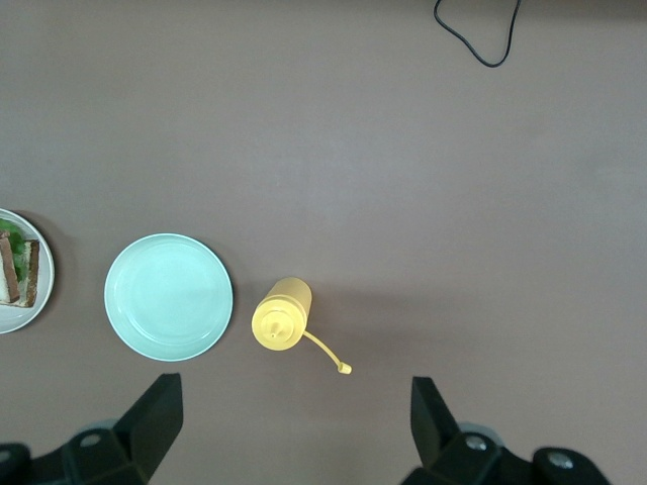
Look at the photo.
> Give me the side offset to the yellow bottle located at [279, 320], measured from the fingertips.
left by 1.6 inches
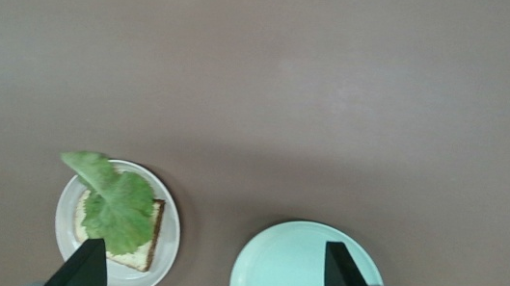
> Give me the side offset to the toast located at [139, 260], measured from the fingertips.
left by 5.5 inches
